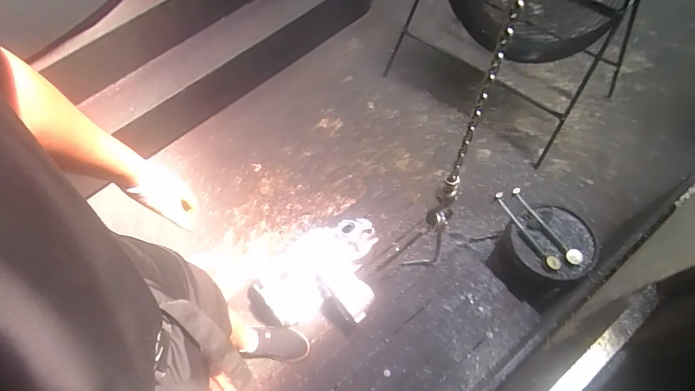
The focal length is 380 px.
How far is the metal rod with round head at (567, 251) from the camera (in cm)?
137.7
